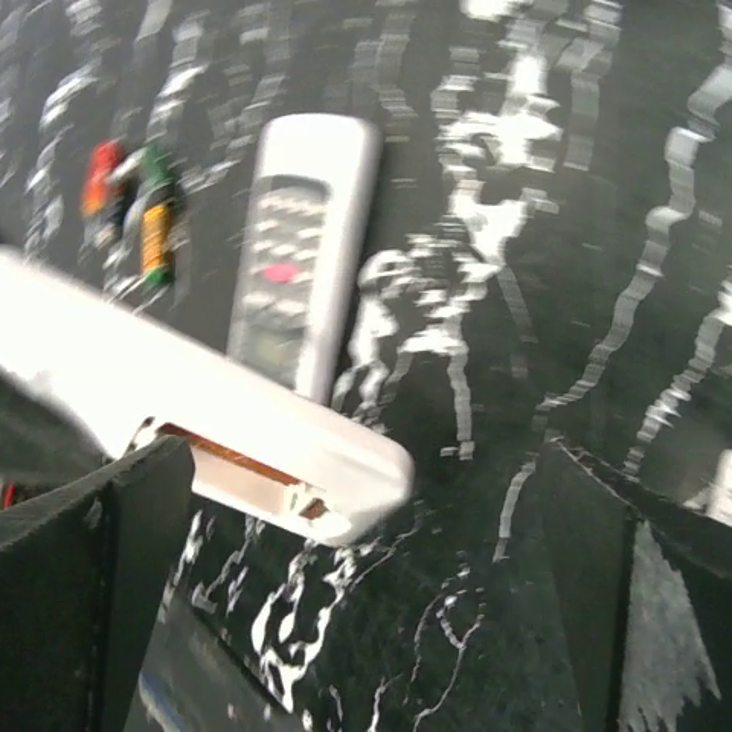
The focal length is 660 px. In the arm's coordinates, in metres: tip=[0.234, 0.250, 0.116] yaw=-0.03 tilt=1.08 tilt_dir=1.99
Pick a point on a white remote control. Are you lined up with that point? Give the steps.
White remote control: pixel (319, 148)
Going straight down, the gripper lands at: (555, 433)
Error right in the image ≈ -0.093 m
Error up in the image ≈ 0.117 m
Image right, in the arm's axes = (cos(yaw), sin(yaw)) = (cos(-0.03), sin(-0.03)) = (1.000, -0.030)
Image up, in the arm's axes = (-sin(yaw), cos(yaw)) = (0.030, 1.000)
Move = error right × image right + error up × image up = -0.093 × (1.000, -0.030) + 0.117 × (0.030, 1.000) = (-0.089, 0.120) m
New position = tip + move = (0.234, 0.250) + (-0.089, 0.120) = (0.145, 0.370) m
Length of the move = √((-0.089)² + 0.120²) = 0.149 m
Lined up (within 0.02 m)? 0.149 ≥ 0.02, so no
